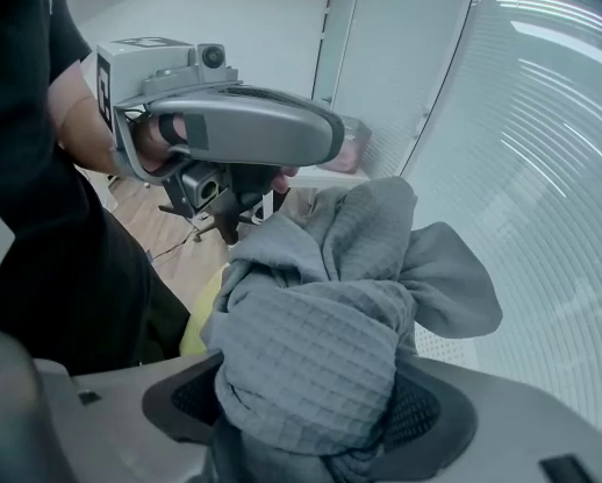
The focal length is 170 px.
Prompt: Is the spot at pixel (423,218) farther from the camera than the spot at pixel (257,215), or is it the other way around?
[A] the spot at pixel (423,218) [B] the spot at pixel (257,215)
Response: B

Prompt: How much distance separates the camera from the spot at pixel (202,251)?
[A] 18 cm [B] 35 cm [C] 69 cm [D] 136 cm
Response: D

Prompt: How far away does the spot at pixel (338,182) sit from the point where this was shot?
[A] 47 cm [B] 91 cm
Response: B

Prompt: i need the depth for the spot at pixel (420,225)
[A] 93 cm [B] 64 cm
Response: B

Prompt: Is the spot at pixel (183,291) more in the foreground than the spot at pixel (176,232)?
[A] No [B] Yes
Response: B

